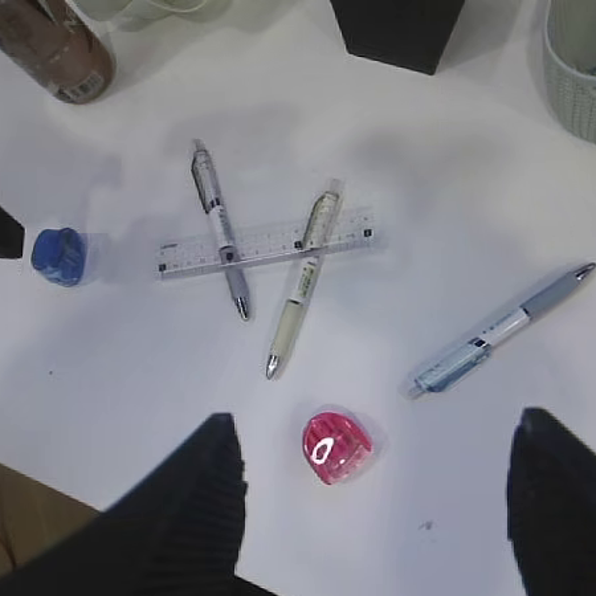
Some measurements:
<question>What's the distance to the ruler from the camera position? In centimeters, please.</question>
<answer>46.3 cm, roughly.</answer>
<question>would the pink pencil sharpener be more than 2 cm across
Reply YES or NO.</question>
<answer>YES</answer>
